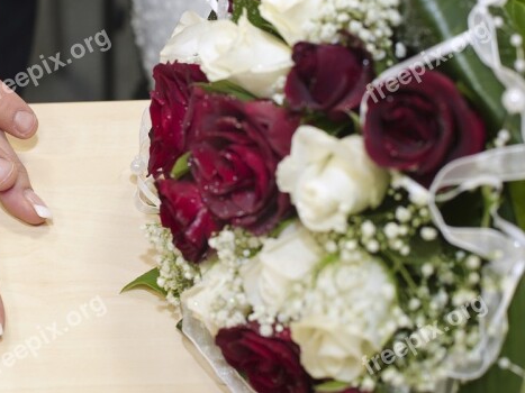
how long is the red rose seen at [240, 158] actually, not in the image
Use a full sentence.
From one end to the other, the red rose seen at [240, 158] is roughly 6.6 centimetres.
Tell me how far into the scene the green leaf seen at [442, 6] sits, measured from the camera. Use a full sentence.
The camera sees the green leaf seen at [442, 6] at a depth of 60.8 centimetres.
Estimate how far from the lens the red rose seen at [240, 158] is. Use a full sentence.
From the lens, the red rose seen at [240, 158] is about 62.9 centimetres away.
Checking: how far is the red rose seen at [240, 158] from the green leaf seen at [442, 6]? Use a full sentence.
The actual distance between the red rose seen at [240, 158] and the green leaf seen at [442, 6] is close to 11.3 centimetres.
